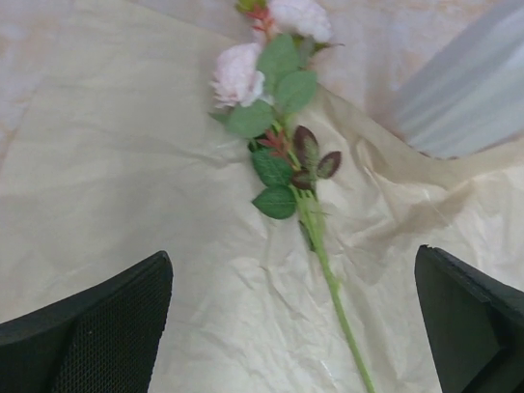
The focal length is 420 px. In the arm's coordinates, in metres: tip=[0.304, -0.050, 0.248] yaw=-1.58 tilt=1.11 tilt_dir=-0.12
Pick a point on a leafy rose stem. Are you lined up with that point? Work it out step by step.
Leafy rose stem: at (311, 211)
Spot straight below the gripper: (238, 282)
Gap right in the image ≈ 0.063 m
Gap up in the image ≈ 0.064 m
Image right, in the arm's axes = (cos(yaw), sin(yaw)) = (cos(-1.58), sin(-1.58)) = (-0.009, -1.000)
Image up, in the arm's axes = (-sin(yaw), cos(yaw)) = (1.000, -0.009)
Move = gap right × image right + gap up × image up = 0.063 × (-0.009, -1.000) + 0.064 × (1.000, -0.009) = (0.063, -0.064) m
Target = tip + move = (0.304, -0.050) + (0.063, -0.064) = (0.367, -0.114) m
Distance to move = √(0.063² + (-0.064)²) = 0.090 m
Lined up (within 0.02 m)? 0.090 ≥ 0.02, so no
